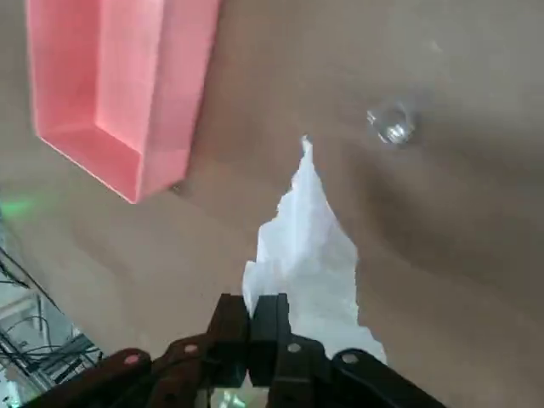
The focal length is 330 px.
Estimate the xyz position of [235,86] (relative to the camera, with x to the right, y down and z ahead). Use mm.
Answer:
(-51, -161, 435)

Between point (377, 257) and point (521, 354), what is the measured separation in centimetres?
18.2

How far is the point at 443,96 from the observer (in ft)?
1.062

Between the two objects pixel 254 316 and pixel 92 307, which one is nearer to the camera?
pixel 254 316

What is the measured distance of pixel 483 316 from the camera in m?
0.368

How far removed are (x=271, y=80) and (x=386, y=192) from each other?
7.71 inches

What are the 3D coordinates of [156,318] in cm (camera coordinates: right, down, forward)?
(-25.2, 23.7, 70.1)

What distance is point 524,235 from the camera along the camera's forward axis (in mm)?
325

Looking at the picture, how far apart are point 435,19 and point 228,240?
0.390 m

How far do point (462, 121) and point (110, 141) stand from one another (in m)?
0.533

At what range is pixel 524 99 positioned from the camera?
0.964 feet

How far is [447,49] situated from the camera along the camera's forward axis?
1.018 ft

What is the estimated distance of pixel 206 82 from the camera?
45.5 centimetres

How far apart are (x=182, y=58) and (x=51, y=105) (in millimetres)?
273

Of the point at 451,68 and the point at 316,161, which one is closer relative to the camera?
the point at 451,68

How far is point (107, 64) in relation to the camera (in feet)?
1.767

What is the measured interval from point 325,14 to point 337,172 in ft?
0.574

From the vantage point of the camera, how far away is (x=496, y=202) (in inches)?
12.94

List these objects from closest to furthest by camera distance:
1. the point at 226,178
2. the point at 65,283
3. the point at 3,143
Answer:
1. the point at 226,178
2. the point at 3,143
3. the point at 65,283

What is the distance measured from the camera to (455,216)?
13.84 inches

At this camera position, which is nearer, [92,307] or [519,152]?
[519,152]

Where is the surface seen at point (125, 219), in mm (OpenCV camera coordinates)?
(-295, 24, 648)

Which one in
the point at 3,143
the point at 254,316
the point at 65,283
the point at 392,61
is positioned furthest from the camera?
the point at 65,283
